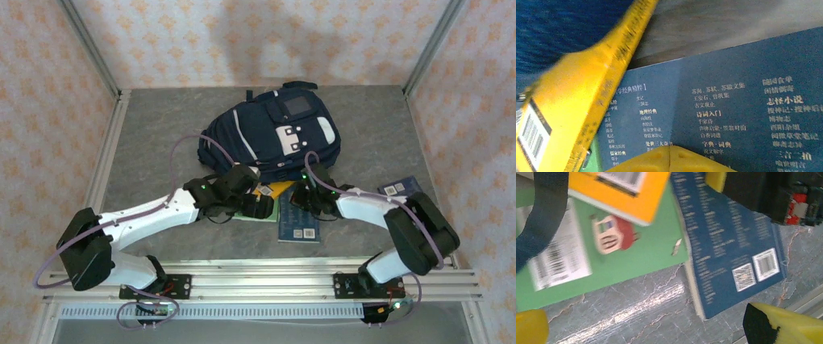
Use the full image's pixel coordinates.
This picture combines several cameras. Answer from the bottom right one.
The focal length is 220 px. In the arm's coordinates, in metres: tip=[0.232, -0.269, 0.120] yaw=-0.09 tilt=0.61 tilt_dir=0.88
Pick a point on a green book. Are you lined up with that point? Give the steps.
Green book: pixel (634, 256)
Going straight down, the gripper lands at: (602, 278)
Gap right in the picture ≈ 0.027 m
Gap up in the picture ≈ 0.019 m
Picture right, in the arm's axes = (cos(yaw), sin(yaw)) = (cos(-0.09), sin(-0.09)) = (0.996, -0.090)
Picture up, in the arm's axes = (-sin(yaw), cos(yaw)) = (0.090, 0.996)
Move = gap right × picture right + gap up × picture up = 0.027 × (0.996, -0.090) + 0.019 × (0.090, 0.996) = (0.029, 0.016) m
Goal = tip + move = (0.232, -0.269) + (0.029, 0.016) = (0.261, -0.253) m
Length of the move = √(0.029² + 0.016²) = 0.033 m
Lined up (within 0.02 m)? 0.033 ≥ 0.02, so no
